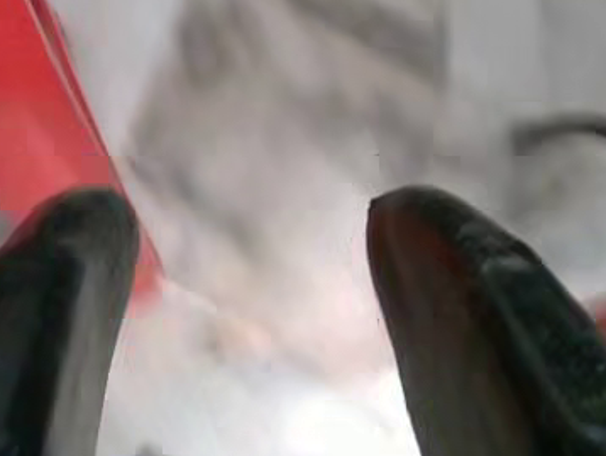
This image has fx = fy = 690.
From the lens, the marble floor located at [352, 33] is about 794mm away.
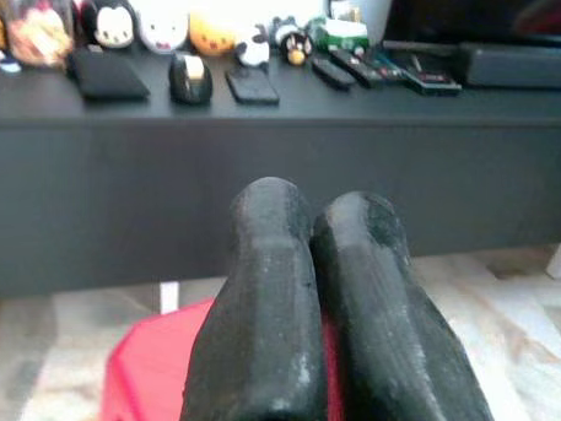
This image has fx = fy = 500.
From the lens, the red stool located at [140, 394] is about 523mm away.
